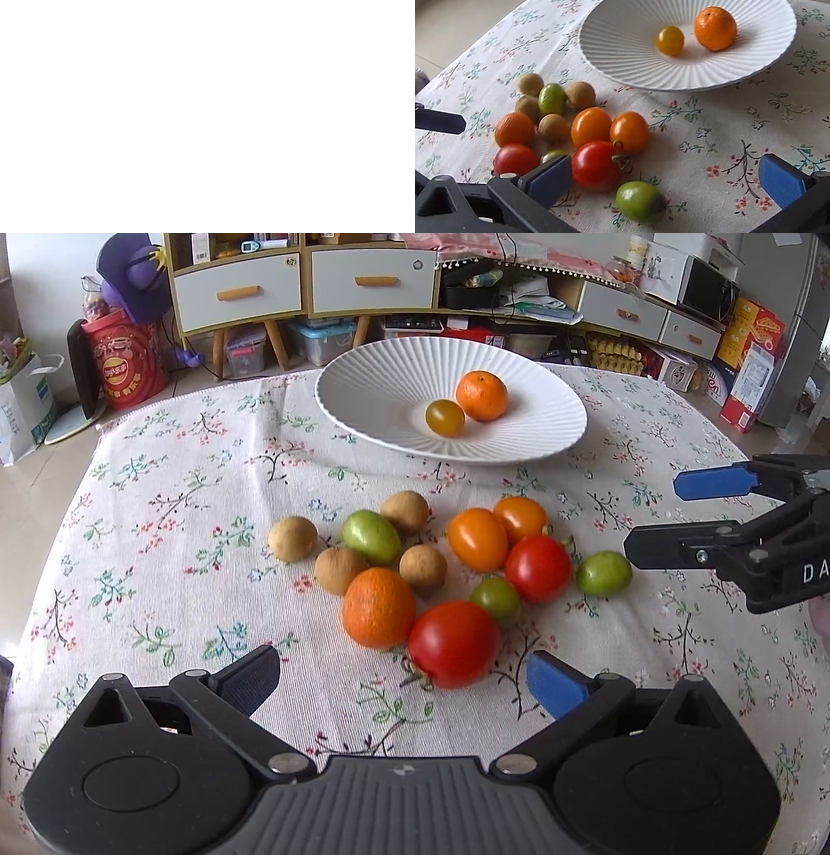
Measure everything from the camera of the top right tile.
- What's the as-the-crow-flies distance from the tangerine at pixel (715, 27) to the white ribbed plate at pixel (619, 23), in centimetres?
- around 10.6 centimetres
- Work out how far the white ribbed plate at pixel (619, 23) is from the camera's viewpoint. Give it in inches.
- around 12.3 inches
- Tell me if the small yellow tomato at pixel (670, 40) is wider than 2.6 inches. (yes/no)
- no
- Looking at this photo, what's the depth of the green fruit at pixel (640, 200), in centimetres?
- around 17.1 centimetres
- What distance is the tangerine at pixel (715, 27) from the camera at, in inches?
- around 10.5 inches
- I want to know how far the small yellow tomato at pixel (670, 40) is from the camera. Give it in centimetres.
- around 28.0 centimetres
